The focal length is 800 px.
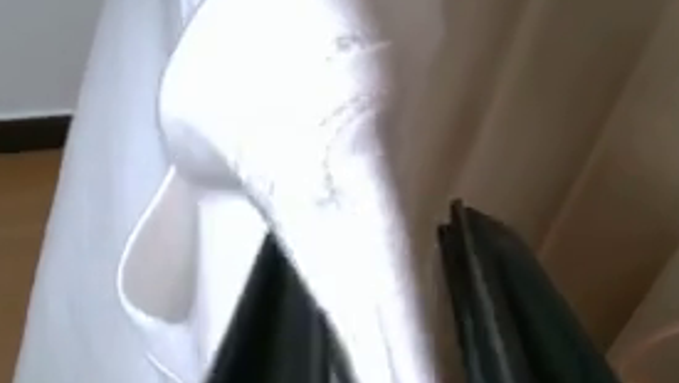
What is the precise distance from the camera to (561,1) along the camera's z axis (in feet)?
2.765

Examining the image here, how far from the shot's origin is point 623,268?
0.834 m

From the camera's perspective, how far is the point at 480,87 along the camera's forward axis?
986 mm

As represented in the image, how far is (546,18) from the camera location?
865mm

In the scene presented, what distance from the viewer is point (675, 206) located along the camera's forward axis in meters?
0.764

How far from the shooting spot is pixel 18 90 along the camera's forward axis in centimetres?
183.9

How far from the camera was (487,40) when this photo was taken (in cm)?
95.4

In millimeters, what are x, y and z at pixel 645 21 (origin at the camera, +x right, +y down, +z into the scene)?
(291, -161, 771)

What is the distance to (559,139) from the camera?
2.951 feet

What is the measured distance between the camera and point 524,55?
903 millimetres

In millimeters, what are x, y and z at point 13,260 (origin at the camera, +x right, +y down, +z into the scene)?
(-665, 142, 1595)
